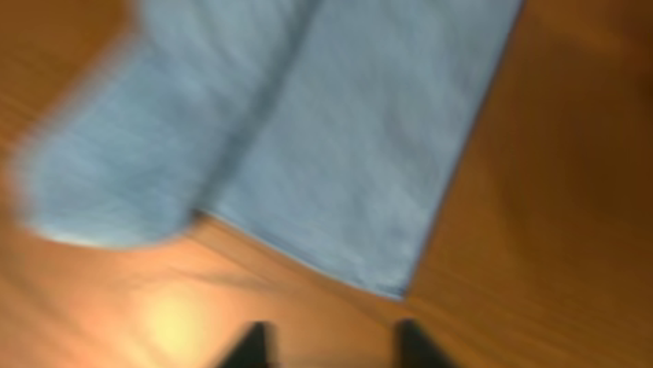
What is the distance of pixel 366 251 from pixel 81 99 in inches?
7.33

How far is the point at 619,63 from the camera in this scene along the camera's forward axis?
0.749ft

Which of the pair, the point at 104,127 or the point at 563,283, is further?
the point at 104,127

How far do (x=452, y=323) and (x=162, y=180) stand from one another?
6.94 inches

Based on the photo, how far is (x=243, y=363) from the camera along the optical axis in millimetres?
75

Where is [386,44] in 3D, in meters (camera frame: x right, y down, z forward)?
(0.032, -0.075, 0.241)

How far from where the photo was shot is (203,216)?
24.9 centimetres

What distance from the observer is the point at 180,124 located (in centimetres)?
25.0

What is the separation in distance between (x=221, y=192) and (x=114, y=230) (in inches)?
2.63

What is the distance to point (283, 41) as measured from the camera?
24.7 cm

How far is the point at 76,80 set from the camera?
26.0cm

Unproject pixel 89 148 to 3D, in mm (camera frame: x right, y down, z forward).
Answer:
(-136, -20, 255)

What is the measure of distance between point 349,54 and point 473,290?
142 mm

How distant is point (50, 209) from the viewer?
25.8 cm

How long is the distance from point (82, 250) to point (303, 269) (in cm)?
13.0

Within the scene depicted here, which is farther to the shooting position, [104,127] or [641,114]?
[104,127]

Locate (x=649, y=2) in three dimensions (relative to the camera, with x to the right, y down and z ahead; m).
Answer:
(0.167, -0.094, 0.228)

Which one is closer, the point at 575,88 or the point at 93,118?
the point at 575,88

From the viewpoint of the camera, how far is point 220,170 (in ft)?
0.809

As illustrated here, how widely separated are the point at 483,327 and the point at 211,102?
190 millimetres

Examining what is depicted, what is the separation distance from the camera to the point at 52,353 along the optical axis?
10.07 inches
